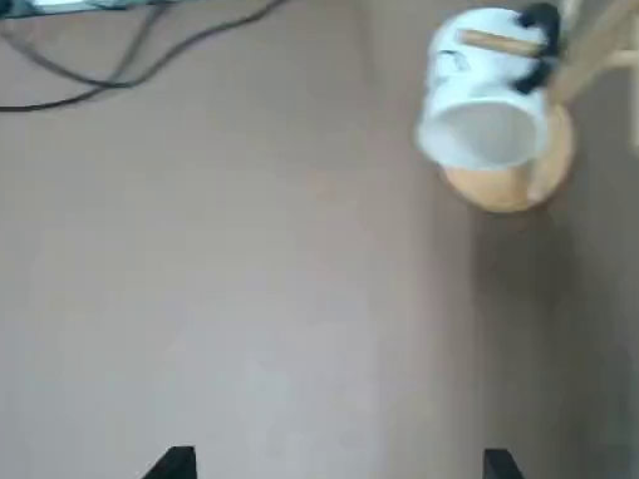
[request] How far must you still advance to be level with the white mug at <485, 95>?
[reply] About 19.8 cm, forward only.
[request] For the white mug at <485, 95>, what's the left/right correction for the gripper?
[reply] 8.4 cm right.
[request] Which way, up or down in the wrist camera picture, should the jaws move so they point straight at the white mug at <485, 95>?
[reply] Direction: up.
